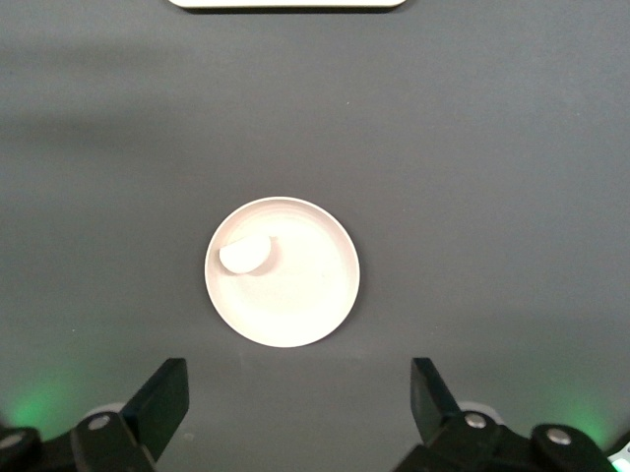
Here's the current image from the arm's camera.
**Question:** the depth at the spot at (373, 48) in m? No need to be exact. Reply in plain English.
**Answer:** From the look of it, the spot at (373, 48) is 0.46 meters from the camera.

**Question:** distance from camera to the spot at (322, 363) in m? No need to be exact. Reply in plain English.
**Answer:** In camera coordinates, the spot at (322, 363) has a depth of 0.53 meters.

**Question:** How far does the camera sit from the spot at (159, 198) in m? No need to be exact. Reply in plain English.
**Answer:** The picture puts the spot at (159, 198) at a depth of 0.50 meters.

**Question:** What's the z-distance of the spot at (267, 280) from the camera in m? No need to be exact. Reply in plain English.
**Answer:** The z-distance from the camera to the spot at (267, 280) is 0.50 meters.

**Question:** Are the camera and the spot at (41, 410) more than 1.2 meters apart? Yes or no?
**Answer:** no

